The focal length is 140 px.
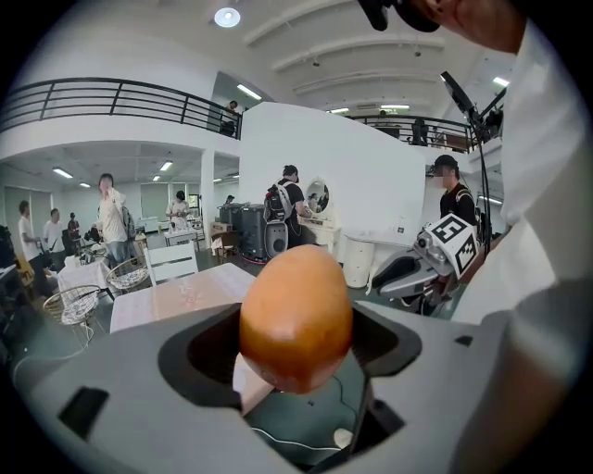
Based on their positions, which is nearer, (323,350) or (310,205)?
(323,350)

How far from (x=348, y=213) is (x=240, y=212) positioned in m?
2.047

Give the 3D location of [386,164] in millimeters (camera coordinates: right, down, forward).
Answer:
(1438, -1145, 1852)

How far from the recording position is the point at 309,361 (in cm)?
6.9

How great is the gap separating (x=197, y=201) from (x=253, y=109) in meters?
5.608

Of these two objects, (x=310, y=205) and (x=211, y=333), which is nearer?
(x=211, y=333)

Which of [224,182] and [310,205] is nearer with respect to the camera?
[310,205]

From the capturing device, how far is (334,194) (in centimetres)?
237.5

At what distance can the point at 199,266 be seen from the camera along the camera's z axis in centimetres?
243.5

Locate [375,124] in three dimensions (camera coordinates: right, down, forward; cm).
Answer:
(225.5, -318.1, 302.4)

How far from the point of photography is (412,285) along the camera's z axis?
18.0 cm

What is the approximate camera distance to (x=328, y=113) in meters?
2.085

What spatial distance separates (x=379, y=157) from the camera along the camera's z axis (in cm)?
188.7

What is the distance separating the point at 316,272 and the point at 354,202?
2414 millimetres

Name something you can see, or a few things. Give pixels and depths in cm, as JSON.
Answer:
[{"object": "food", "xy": [297, 315], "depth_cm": 7.6}]

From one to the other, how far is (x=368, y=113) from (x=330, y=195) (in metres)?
3.863

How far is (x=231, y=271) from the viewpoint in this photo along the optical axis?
0.772m

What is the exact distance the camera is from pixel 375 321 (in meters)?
0.070
